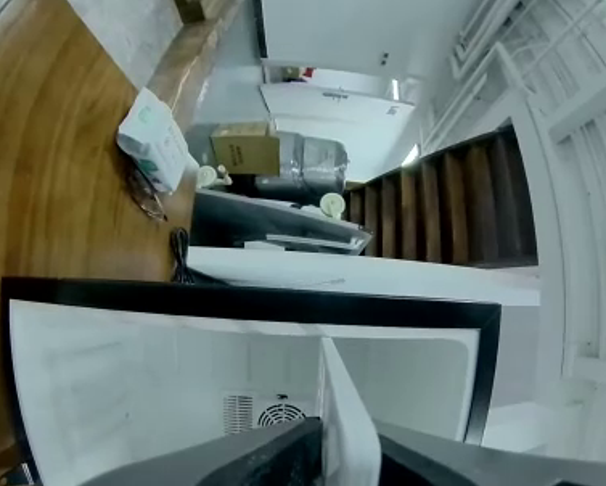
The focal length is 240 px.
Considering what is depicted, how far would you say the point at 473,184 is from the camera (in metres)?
2.062

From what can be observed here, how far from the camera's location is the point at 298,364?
13.21 inches

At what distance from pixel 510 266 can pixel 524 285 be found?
1.382 ft

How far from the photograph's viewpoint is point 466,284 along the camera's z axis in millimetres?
1250

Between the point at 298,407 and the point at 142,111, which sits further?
the point at 142,111

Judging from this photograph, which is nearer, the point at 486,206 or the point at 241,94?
the point at 486,206

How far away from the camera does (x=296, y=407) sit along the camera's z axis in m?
0.317

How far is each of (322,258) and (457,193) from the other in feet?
5.766

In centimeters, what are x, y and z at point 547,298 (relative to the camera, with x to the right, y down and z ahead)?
(164.7, 27.7, 116.4)

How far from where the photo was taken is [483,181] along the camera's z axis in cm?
197.0

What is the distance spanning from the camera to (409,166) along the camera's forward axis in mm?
2678

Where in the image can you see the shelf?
(348, 457)

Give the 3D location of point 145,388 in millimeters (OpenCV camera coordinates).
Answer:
(-262, 219, 309)

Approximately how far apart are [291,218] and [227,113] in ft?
5.061

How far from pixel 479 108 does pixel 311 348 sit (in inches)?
121.23

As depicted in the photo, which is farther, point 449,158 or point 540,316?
point 449,158

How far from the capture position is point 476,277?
124.2 cm

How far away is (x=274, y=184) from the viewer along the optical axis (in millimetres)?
2277
